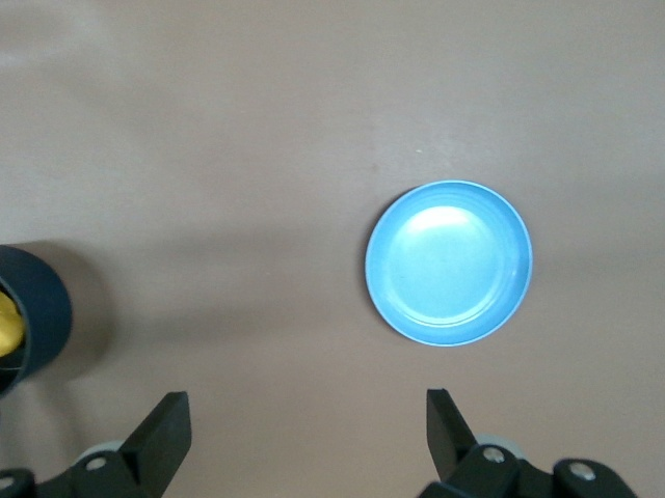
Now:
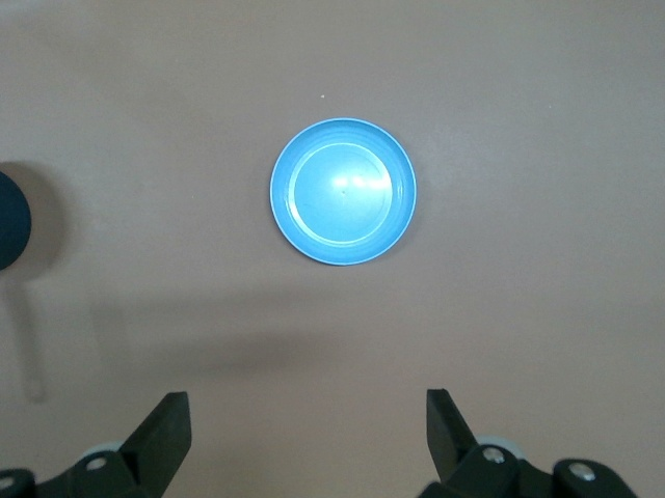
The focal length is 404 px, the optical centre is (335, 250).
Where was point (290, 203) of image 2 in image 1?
[385, 277]
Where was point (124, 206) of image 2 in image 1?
[184, 288]
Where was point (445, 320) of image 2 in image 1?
[554, 394]
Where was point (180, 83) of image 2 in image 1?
[247, 139]
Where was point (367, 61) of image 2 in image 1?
[469, 109]
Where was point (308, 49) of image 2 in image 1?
[400, 95]
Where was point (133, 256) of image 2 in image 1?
[199, 345]
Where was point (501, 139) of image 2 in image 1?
[618, 194]
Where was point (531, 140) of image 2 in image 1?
[651, 194]
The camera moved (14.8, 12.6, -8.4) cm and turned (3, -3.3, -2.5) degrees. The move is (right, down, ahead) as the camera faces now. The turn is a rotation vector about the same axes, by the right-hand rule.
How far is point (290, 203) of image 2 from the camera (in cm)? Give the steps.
Same point in image 1: (385, 277)
Lens distortion: small
Without the rotation = (385, 277) rotated by (-3, 3.3, 2.5) degrees = (407, 301)
Shift in x = 407 - 290 = 117 px
Pixels from centre = 407 - 335 = 72 px
Depth = (focal length * move right - pixels from centre * move ahead) / shift = (404 * 14.8 - 72 * (-8.4)) / 117 = (5979.2 - (-604.8)) / 117 = 6584 / 117 = 56.3 cm
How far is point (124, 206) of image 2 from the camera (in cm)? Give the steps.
Same point in image 1: (184, 288)
Lens distortion: small
Without the rotation = (184, 288) rotated by (-3, 3.3, 2.5) degrees = (207, 302)
Shift in y = 302 - 206 = 96 px
Pixels from centre = 302 - 250 = 52 px
Depth = (focal length * move down - pixels from centre * move ahead) / shift = (404 * 12.6 - 52 * (-8.4)) / 96 = (5090.4 - (-436.8)) / 96 = 5527.2 / 96 = 57.6 cm
